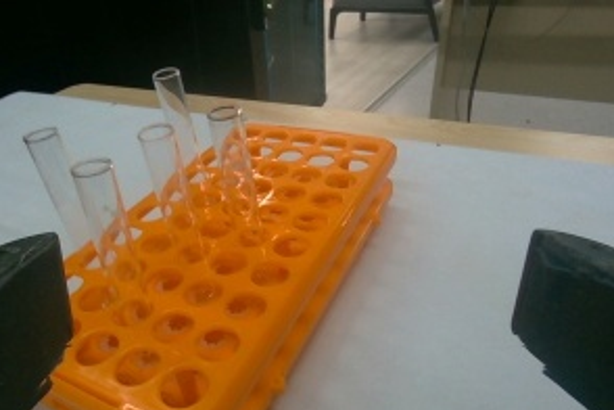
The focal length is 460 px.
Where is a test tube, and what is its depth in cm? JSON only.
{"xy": [44, 143], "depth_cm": 19.5}
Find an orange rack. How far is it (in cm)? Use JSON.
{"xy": [172, 377], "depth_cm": 17.2}
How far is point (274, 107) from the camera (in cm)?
56.4
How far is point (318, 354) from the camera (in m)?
0.233
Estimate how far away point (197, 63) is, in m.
1.416
